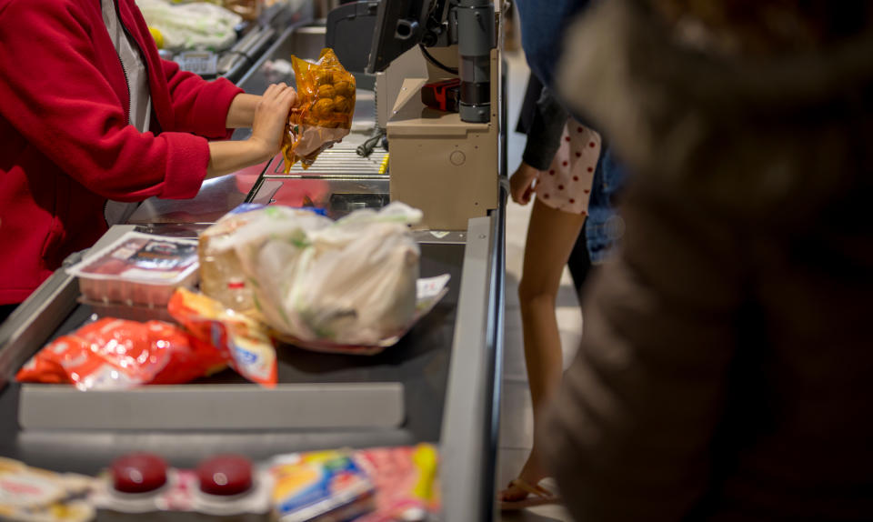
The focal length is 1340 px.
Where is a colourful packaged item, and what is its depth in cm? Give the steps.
Position in the image: (123, 356)
Edge pixels: (19, 370), (219, 352)
Apparent span = √((219 - 19)² + (370 - 352)²) = 201 px
Physical span ≈ 23.4 cm
Depth = focal length × physical span / apparent span = 1340 × 23.4 / 201 = 156.0 cm
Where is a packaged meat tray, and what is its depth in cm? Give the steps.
Position in the image: (138, 270)
Edge pixels: (79, 280), (197, 259)
Apparent span = √((197 - 79)² + (280 - 259)²) = 120 px
Physical span ≈ 15.5 cm
Depth = focal length × physical span / apparent span = 1340 × 15.5 / 120 = 173.1 cm
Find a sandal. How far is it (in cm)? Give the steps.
Position in the image: (531, 497)
Edge pixels: (497, 501), (558, 496)
Apparent span = √((558 - 497)² + (501 - 496)²) = 61 px
Physical span ≈ 12.0 cm
Depth = focal length × physical span / apparent span = 1340 × 12.0 / 61 = 263.6 cm
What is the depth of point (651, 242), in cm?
120.0
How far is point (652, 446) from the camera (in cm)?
124.4
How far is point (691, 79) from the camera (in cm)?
114.9
